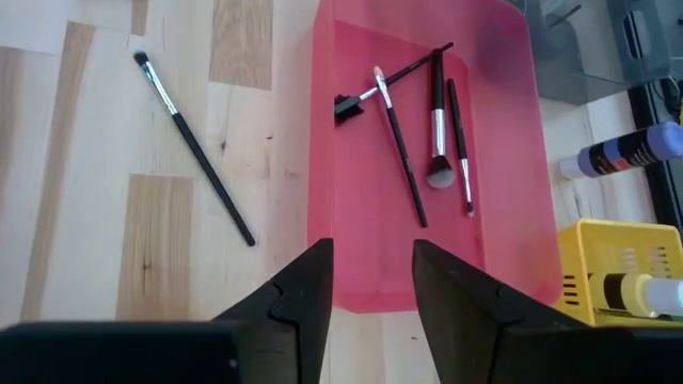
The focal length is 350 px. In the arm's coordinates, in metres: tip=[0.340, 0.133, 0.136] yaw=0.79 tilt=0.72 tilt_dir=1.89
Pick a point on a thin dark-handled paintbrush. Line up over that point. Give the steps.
Thin dark-handled paintbrush: at (141, 58)
Spot straight below the gripper: (277, 271)
Offset right in the image ≈ -0.103 m
Offset up in the image ≈ 0.138 m
Image right, in the arm's axes = (cos(yaw), sin(yaw)) = (cos(0.79), sin(0.79)) = (0.704, 0.710)
Image up, in the arm's axes = (-sin(yaw), cos(yaw)) = (-0.710, 0.704)
Move = offset right × image right + offset up × image up = -0.103 × (0.704, 0.710) + 0.138 × (-0.710, 0.704) = (-0.170, 0.024) m
Target = tip + move = (0.340, 0.133) + (-0.170, 0.024) = (0.170, 0.157) m
Length of the move = √((-0.170)² + 0.024²) = 0.172 m
Already lined up (within 0.02 m)? 0.172 ≥ 0.02, so no
